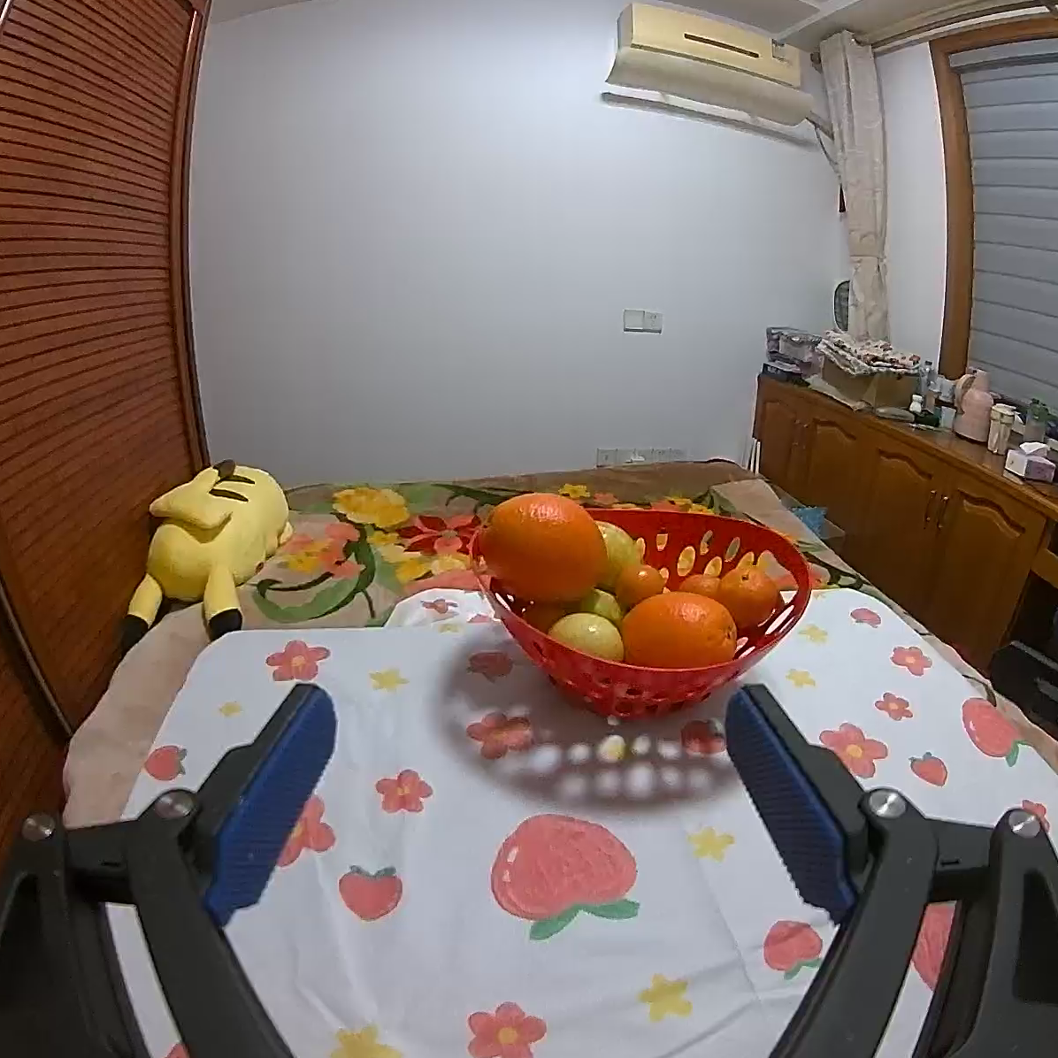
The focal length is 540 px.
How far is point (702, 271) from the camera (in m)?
2.060
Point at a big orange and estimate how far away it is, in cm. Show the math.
Position in the image: (548, 548)
Opposite edges: (481, 547), (604, 547)
Apparent size = 604 - 481 = 123 px
True size ≈ 9.0 cm
Distance = focal length * true size / apparent size = 540 * 9.0 / 123 = 39.5 cm
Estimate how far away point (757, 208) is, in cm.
194.7
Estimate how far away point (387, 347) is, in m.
2.014
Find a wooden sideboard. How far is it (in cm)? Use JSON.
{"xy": [936, 503], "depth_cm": 133.1}
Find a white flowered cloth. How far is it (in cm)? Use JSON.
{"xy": [555, 910], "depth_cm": 23.8}
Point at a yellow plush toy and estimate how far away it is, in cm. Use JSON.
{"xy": [219, 543], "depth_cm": 88.9}
